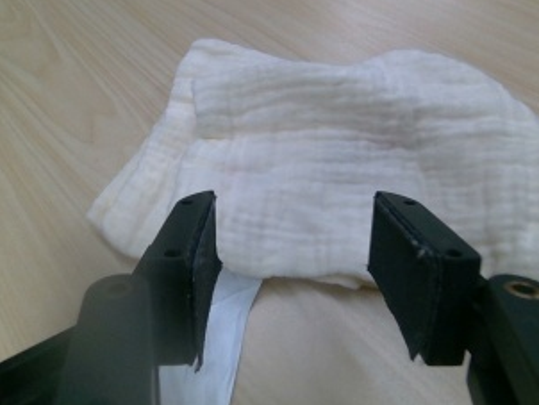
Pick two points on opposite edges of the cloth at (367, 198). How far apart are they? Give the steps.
Actual size ~ 10.9 cm
Edge pixels: (361, 285), (377, 57)
Apparent size = sqrt((377 - 361)**2 + (285 - 57)**2) = 229 px
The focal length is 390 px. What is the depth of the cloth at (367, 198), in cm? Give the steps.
Depth = focal length * actual size / apparent size = 390 * 10.9 / 229 = 18.6 cm
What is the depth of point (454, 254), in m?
0.072
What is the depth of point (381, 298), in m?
0.160
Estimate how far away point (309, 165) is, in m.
0.183
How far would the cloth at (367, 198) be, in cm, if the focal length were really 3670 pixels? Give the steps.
Depth = focal length * actual size / apparent size = 3670 * 10.9 / 229 = 174.7 cm
